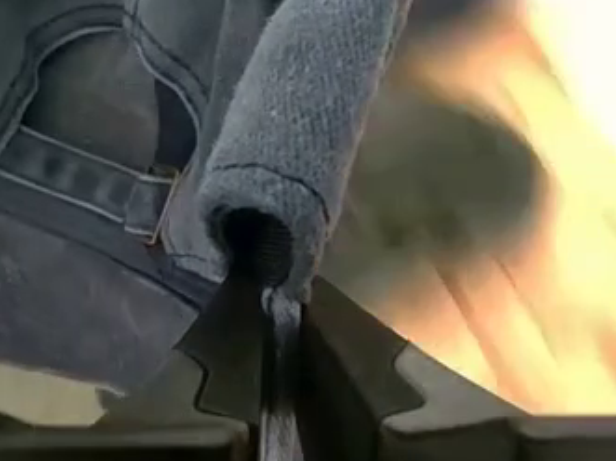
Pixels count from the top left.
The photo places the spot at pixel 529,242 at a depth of 51.3 cm.
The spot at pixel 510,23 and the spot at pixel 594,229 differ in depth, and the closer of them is the spot at pixel 594,229.
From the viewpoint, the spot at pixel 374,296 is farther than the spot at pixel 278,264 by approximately 46.2 cm.
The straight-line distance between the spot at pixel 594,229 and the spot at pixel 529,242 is 4.7 cm.
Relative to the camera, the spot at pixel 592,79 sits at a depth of 54.4 cm.
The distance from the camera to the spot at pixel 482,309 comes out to 51.0 cm.
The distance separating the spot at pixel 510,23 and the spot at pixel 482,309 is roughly 29.1 cm.
